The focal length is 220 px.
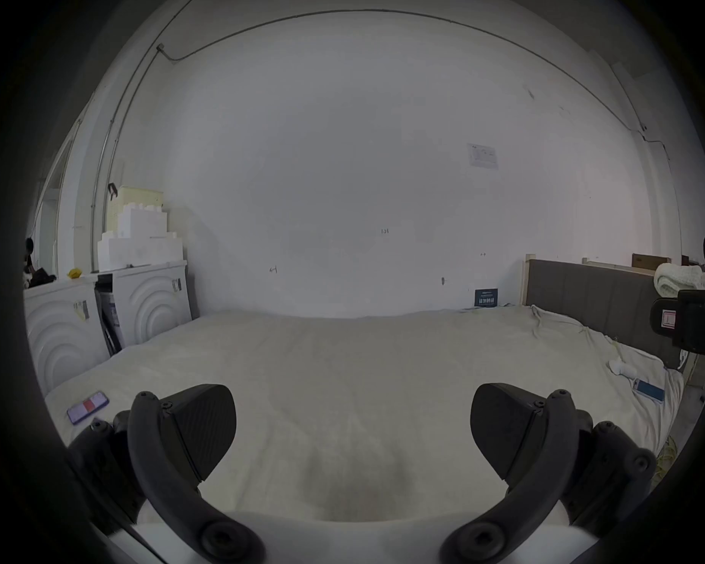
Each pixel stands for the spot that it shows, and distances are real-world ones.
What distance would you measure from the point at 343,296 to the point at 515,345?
0.885 meters

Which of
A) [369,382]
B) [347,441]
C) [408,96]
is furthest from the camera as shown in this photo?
[408,96]

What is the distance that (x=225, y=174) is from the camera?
1112mm

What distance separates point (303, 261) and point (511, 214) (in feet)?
4.369

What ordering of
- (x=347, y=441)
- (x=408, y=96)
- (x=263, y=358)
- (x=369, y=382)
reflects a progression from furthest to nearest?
1. (x=408, y=96)
2. (x=263, y=358)
3. (x=369, y=382)
4. (x=347, y=441)

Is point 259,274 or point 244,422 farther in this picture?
point 259,274

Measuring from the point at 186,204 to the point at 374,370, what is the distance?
1.567m

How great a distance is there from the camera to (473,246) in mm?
1136

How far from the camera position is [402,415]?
40.5 centimetres

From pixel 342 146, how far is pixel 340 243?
0.570 metres

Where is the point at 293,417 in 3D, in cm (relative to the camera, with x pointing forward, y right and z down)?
(40.0, -12.9, 29.6)

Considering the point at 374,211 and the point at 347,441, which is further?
the point at 374,211

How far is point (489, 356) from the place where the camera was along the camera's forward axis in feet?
1.964

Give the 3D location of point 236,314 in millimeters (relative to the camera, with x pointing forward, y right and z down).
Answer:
(1125, -669, 191)

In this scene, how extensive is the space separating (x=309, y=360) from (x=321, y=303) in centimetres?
56.5

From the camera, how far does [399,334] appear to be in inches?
33.84

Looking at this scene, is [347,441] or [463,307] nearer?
[347,441]

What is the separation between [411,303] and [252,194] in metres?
1.137

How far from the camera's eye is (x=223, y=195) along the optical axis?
113.5 centimetres

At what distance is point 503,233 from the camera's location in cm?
111.3

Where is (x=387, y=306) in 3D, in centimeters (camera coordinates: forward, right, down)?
(119.9, 19.6, 13.8)

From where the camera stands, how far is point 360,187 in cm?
111.1

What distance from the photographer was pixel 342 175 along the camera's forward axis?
3.618 feet
